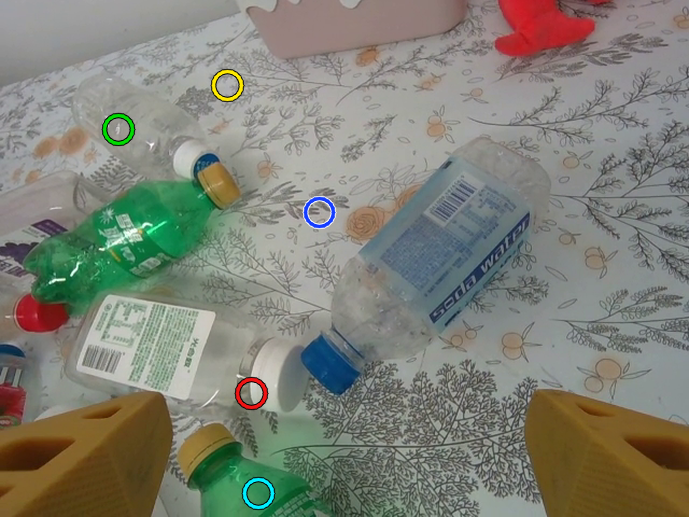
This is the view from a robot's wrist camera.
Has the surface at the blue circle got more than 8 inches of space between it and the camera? Yes
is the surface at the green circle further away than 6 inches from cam Yes
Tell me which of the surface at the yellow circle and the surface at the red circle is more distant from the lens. surface at the yellow circle
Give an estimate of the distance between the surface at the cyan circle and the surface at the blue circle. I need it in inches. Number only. 7.3
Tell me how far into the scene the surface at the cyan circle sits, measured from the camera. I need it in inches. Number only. 7.7
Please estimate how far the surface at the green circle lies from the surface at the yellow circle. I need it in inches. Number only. 4.6
